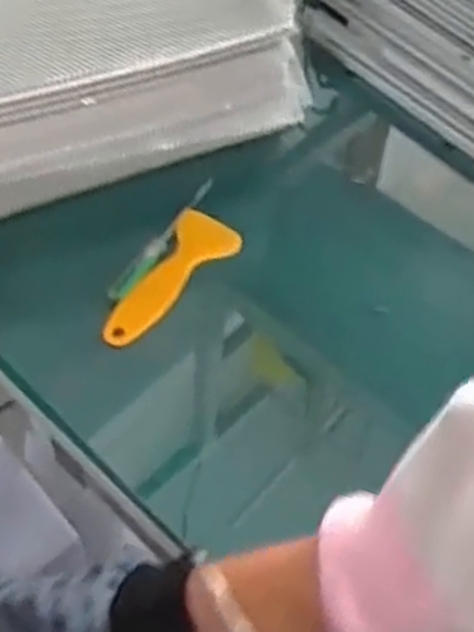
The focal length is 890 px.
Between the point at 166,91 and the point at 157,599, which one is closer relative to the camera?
the point at 157,599

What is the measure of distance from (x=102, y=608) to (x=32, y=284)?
1.593ft

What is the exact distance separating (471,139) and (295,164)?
2.570 feet

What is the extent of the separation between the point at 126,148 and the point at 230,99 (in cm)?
8.5

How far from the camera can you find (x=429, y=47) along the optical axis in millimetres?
740

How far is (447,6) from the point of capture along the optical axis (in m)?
0.75

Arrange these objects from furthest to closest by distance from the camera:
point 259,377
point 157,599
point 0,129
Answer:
1. point 259,377
2. point 0,129
3. point 157,599

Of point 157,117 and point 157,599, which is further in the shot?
point 157,117

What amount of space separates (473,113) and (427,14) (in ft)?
0.33

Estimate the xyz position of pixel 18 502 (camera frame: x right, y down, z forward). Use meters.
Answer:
(-0.274, 0.233, 1.116)

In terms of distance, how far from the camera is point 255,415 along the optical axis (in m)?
1.89

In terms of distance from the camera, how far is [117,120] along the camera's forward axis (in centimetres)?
63.9

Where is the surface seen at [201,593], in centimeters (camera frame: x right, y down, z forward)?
(-1.4, 10.1, 33.1)

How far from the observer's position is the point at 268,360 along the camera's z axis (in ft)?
6.15

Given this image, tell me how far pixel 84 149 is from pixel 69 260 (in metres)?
0.15

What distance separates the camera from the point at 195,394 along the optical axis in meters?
1.76

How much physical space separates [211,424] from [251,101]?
4.014 ft

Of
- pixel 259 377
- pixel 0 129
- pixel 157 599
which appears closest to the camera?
pixel 157 599

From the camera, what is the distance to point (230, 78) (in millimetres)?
641

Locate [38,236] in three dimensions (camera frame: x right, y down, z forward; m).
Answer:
(-0.165, -0.066, 0.729)

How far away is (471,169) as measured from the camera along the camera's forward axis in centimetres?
72.8

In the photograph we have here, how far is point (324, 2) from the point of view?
2.652ft
